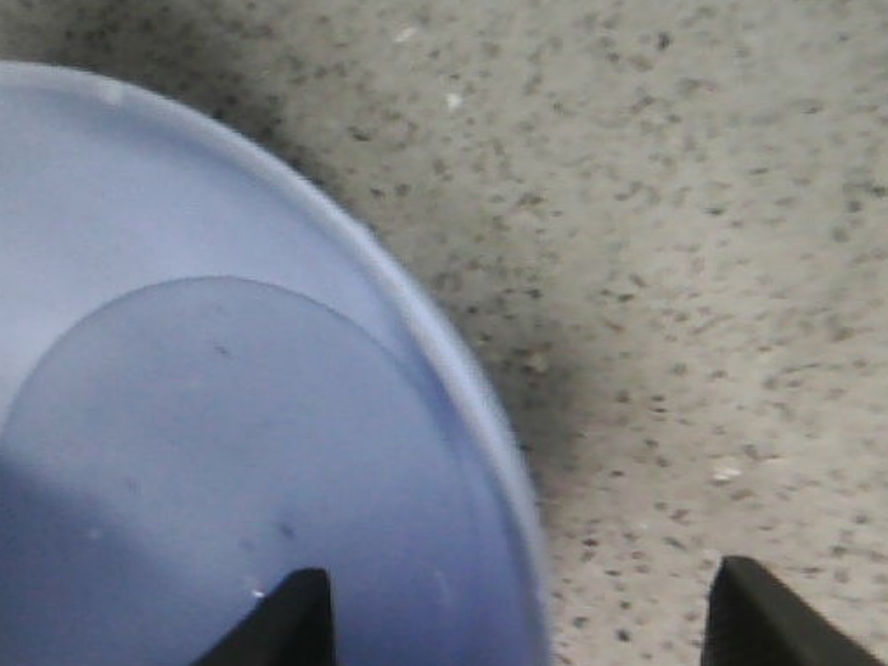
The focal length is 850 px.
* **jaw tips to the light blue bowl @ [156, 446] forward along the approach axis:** 6.8 centimetres
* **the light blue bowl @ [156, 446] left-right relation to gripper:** Left
